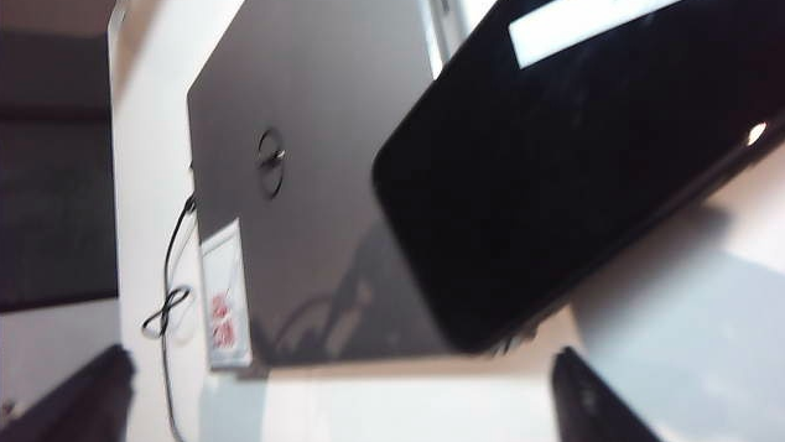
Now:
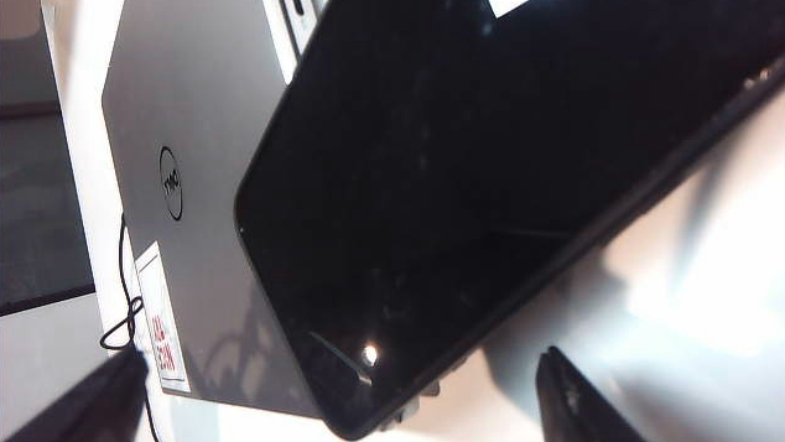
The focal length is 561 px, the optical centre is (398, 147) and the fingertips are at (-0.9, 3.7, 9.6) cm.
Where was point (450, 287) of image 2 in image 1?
[587, 219]
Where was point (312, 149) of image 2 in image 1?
[467, 110]
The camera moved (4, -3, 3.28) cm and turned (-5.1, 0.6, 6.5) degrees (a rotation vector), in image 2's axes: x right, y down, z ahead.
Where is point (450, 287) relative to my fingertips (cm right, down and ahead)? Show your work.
Match in image 1: (587, 219)
Lens distortion: small
With the camera's turn undone = (587, 219) rotated by (5.1, -0.6, -6.5) degrees = (583, 147)
Parallax in y = 147 - 287 = -140 px
Pixels from centre = 147 - 147 = 0 px
Depth = (focal length * move down - pixels from centre * move ahead) / parallax = (561 * (-3) - 0 * 3.28) / (-140) = (-1683 - 0) / (-140) = -1683 / (-140) = 12.0 cm
Right of the camera = (x - centre x) * depth / focal length = (450 - 398) * 12.0 / 561 = 1.1 cm
Down from the camera = (y - centre y) * depth / focal length = (287 - 147) * 12.0 / 561 = 3.0 cm
From the fingertips = (right, down, depth) - fingertips = (1.1, 3.0, 12.0) - (-0.9, 3.7, 9.6) = (2.0, -0.7, 2.4) cm
If I closed now, would that point be between the fingertips? no
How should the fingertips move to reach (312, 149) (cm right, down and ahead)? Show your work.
Match in image 1: (467, 110)
Lens distortion: small
With the camera's turn undone = (467, 110) rotated by (5.1, -0.6, -6.5) degrees = (454, 52)
Parallax in x = 454 - 312 = 142 px
Pixels from centre = 454 - 398 = 56 px
Depth = (focal length * move right - pixels from centre * move ahead) / parallax = (561 * 4 - 56 * 3.28) / 142 = (2244 - 183.68) / 142 = 2060.32 / 142 = 14.5 cm
Right of the camera = (x - centre x) * depth / focal length = (312 - 398) * 14.5 / 561 = -2.2 cm
Down from the camera = (y - centre y) * depth / focal length = (149 - 147) * 14.5 / 561 = 0.1 cm
From the fingertips = (right, down, depth) - fingertips = (-2.2, 0.1, 14.5) - (-0.9, 3.7, 9.6) = (-1.3, -3.6, 4.9) cm
If I closed now, would that point be between the fingertips? no
